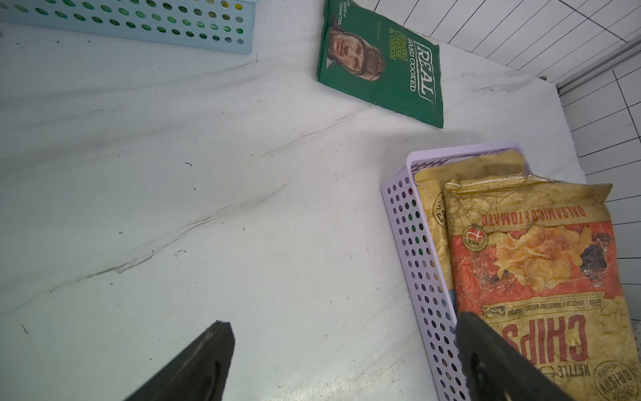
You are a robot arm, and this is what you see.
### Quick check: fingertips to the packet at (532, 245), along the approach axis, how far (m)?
0.172 metres ahead.

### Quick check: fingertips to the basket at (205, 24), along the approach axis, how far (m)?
0.270 metres ahead.

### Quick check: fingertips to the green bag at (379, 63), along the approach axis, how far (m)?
0.405 metres ahead.

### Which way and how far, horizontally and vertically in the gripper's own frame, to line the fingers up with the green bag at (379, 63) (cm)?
The sideways and vertical offset from the gripper's axis to the green bag at (379, 63) is 9.2 centimetres to the right and 11.3 centimetres up.

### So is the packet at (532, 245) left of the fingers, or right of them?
That's right.

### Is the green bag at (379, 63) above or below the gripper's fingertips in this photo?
In the photo, the green bag at (379, 63) is above the gripper's fingertips.

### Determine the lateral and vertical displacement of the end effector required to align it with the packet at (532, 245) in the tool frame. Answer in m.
To center the packet at (532, 245) on the tool axis, the gripper moves 0.265 metres to the right and 0.092 metres down.

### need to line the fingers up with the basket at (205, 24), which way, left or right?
Left, I think.

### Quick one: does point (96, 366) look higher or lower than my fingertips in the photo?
Point (96, 366) is lower in the photo.

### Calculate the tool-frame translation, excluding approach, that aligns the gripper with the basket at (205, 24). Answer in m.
The alignment correction needed for the basket at (205, 24) in the tool frame is 0.148 metres to the left and 0.144 metres up.

